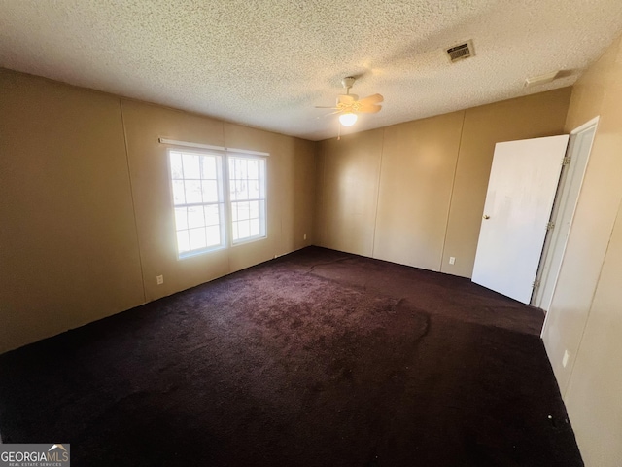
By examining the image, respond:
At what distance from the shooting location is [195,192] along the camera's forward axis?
3354mm

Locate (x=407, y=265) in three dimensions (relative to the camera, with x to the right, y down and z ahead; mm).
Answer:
(1790, 585, 4402)

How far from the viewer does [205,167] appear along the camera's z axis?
3426 millimetres

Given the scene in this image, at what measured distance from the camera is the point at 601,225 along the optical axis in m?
1.58

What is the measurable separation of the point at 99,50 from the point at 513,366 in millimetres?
4010

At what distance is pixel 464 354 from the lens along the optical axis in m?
2.14

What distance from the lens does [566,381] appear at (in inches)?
65.9

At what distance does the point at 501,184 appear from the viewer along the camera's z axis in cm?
322

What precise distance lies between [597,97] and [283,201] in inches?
160

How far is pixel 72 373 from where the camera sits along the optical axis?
1857 millimetres

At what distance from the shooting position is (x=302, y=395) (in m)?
1.71

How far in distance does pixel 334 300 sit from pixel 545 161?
9.81 ft

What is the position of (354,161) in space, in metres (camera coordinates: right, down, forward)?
(0.87, -1.43, 4.78)

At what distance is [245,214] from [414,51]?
3205 millimetres

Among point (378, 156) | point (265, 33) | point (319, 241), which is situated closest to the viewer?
point (265, 33)

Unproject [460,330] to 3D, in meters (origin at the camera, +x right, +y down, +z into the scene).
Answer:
(1.57, 1.02, 2.50)

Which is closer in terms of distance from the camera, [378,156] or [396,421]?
[396,421]

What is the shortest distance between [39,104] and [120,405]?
2.51 m

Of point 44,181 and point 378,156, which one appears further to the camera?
point 378,156

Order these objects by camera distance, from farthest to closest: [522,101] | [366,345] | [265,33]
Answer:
[522,101] → [366,345] → [265,33]

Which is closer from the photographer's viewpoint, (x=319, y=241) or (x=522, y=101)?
(x=522, y=101)

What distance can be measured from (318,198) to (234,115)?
2654 millimetres

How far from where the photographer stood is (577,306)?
5.59 ft
